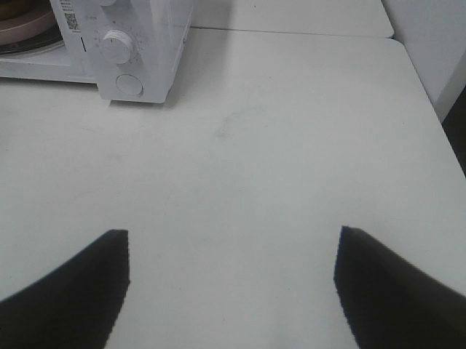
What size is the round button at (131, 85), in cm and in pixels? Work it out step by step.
Real size: about 3.6 cm
Endpoints: (117, 78), (141, 90)
Size in the image = sqrt((141 - 117)^2 + (90 - 78)^2) = 27 px
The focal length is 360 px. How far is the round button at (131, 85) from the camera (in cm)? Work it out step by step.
Distance from the camera = focal length * real size / size in the image = 360 * 3.6 / 27 = 48.0 cm
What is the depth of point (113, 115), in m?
0.53
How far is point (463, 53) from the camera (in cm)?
49.4
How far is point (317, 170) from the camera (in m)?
0.46
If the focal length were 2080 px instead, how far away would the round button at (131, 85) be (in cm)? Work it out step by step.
Distance from the camera = focal length * real size / size in the image = 2080 * 3.6 / 27 = 277.3 cm
